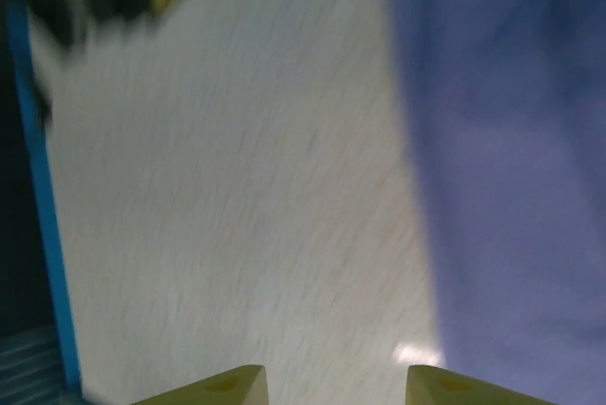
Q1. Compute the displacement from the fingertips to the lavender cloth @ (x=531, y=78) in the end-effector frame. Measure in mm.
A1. right 92 mm / up 55 mm / forward 132 mm

